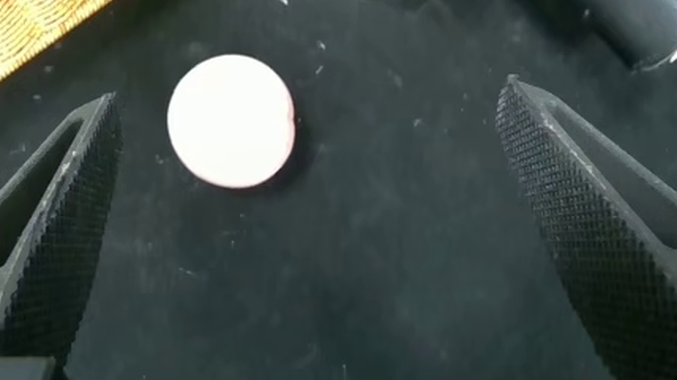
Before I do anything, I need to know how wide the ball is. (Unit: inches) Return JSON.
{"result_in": 2.6}
